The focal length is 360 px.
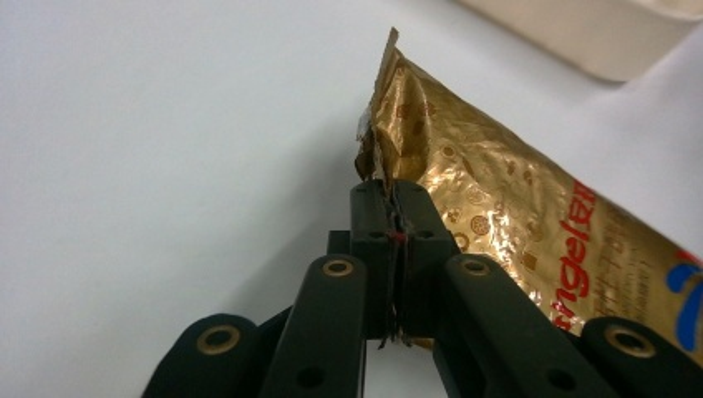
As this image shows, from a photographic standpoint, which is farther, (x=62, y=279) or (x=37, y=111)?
(x=37, y=111)

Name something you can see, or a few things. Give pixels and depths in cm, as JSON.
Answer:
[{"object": "packet", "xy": [498, 224], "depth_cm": 9.8}]

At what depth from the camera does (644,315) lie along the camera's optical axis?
0.305 feet

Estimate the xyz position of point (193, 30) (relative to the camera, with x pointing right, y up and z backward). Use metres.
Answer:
(-0.093, 0.100, -0.213)

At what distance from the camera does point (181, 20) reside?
0.710ft

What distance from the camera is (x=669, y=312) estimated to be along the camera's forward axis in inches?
3.67

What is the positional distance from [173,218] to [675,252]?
17.3cm

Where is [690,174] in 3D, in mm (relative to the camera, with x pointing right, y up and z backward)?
(183, 13, -192)

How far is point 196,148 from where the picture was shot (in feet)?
0.555

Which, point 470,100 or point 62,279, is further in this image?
point 470,100

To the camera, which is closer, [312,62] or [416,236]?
[416,236]

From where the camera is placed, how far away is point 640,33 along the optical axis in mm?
190

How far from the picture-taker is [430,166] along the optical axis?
10.2 centimetres

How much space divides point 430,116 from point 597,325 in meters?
0.070

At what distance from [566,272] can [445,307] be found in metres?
0.044

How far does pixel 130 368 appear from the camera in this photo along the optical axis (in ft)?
0.395

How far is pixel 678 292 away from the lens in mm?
95

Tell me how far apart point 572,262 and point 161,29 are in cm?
23.7
